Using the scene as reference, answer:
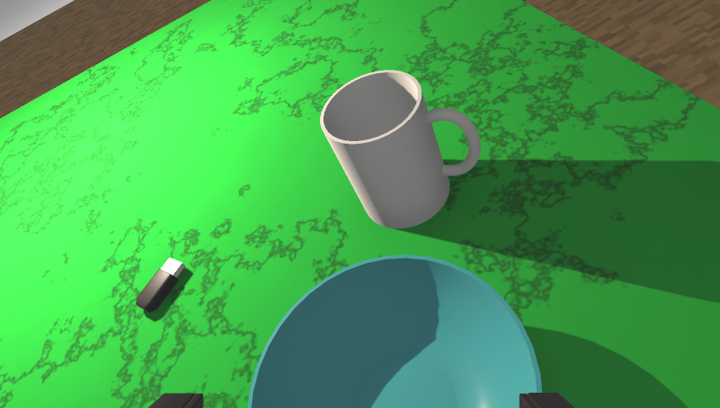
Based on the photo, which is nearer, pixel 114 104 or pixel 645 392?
pixel 645 392

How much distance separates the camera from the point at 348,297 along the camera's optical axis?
384 millimetres

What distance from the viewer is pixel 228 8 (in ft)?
2.92

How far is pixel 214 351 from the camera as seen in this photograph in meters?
0.43

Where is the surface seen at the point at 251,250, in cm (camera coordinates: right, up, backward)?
(-11.0, -4.7, -49.3)

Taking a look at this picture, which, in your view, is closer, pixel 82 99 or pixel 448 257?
pixel 448 257

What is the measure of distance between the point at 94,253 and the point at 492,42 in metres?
0.53

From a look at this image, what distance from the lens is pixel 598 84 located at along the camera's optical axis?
47.4cm

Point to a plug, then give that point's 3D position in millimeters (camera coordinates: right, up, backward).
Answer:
(160, 286), at (-200, -82, -485)

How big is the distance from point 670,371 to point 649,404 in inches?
1.03

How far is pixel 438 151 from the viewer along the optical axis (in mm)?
420

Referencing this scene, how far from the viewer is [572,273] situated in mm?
366

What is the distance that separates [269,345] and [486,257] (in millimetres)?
186

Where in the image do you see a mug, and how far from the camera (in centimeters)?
[397, 157], 37.8 centimeters

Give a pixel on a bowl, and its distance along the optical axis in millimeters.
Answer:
[397,342], 374 millimeters

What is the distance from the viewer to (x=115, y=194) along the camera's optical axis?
638 mm

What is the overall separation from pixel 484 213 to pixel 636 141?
0.473 feet

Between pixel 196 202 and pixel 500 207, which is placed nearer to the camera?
pixel 500 207

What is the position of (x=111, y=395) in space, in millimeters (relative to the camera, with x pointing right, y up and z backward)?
(-225, -174, -439)

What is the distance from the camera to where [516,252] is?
392 millimetres
